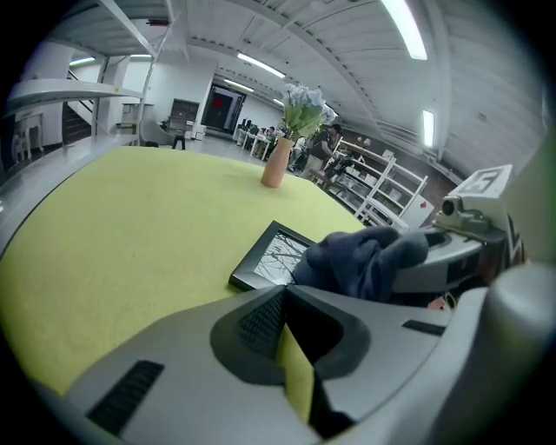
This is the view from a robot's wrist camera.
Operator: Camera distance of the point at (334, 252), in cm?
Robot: Somewhere near 10.5 centimeters.
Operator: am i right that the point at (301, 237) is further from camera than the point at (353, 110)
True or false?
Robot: False
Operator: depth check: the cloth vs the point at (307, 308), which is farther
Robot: The cloth is the more distant one.
